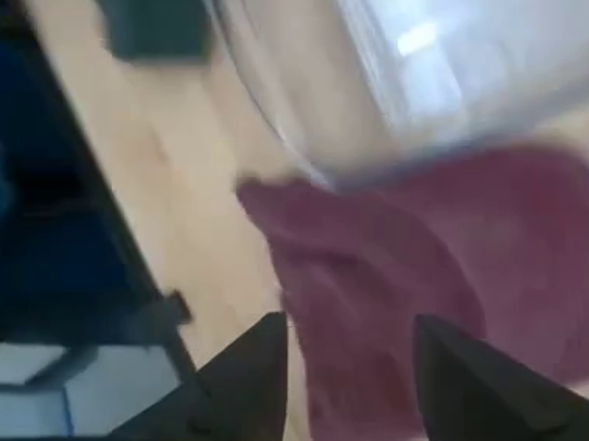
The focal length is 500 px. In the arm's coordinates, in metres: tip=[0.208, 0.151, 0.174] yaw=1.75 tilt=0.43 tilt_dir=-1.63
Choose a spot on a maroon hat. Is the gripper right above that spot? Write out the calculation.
Maroon hat: at (491, 244)
Where the gripper would land: (458, 208)
Error right in the image ≈ 0.018 m
Error up in the image ≈ -0.015 m
Image right, in the arm's axes = (cos(yaw), sin(yaw)) = (cos(1.75), sin(1.75)) = (-0.178, 0.984)
Image up, in the arm's axes = (-sin(yaw), cos(yaw)) = (-0.984, -0.178)
Move = error right × image right + error up × image up = 0.018 × (-0.178, 0.984) + (-0.015) × (-0.984, -0.178) = (0.012, 0.020) m
Target = tip + move = (0.208, 0.151) + (0.012, 0.020) = (0.220, 0.171) m
Length of the move = √(0.012² + 0.020²) = 0.023 m
Lined up (within 0.02 m)? 0.023 ≥ 0.02, so no
